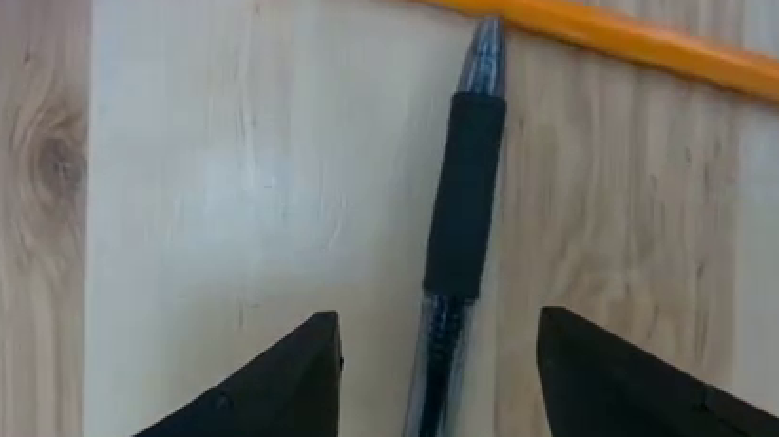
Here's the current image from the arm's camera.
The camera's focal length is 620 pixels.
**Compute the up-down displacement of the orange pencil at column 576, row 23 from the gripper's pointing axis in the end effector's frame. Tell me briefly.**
Target offset 0.053 m up.

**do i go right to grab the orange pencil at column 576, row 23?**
yes

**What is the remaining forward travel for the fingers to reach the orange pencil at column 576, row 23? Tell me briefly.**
0.031 m along the approach axis.

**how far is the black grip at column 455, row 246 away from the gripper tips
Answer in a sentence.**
The black grip at column 455, row 246 is 0.019 m away.

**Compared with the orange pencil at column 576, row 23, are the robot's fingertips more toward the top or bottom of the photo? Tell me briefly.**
The robot's fingertips are closer to the bottom edge than the orange pencil at column 576, row 23.

